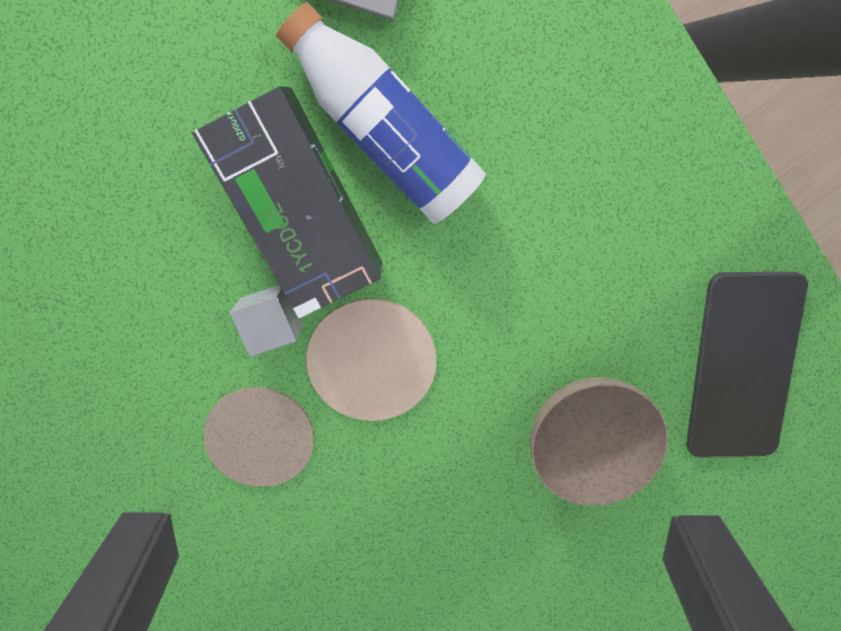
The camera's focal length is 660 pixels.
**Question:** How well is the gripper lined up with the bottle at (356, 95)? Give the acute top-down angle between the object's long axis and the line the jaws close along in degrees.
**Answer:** approx. 46 degrees

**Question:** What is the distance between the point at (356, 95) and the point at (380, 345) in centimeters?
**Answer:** approx. 19.3 cm

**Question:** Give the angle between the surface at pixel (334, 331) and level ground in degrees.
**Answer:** approx. 0 degrees

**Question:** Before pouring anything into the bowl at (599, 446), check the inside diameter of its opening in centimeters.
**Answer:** approx. 10.3 cm

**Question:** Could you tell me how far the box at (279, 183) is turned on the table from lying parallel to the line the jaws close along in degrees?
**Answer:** approx. 64 degrees

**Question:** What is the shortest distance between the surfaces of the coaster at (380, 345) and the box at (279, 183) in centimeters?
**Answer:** approx. 1.7 cm

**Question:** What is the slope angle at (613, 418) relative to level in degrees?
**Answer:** approx. 0 degrees

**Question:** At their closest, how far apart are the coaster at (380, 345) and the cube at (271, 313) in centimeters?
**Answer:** approx. 1.0 cm

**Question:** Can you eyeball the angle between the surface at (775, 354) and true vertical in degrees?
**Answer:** approx. 90 degrees

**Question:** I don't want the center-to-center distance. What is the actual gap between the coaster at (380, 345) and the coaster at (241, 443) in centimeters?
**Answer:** approx. 1.9 cm

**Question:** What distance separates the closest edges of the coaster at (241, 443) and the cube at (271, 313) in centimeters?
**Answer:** approx. 4.1 cm

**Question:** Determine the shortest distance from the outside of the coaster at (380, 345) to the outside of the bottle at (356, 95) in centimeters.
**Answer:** approx. 7.5 cm

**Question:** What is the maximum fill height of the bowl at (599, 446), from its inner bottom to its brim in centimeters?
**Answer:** approx. 3.9 cm

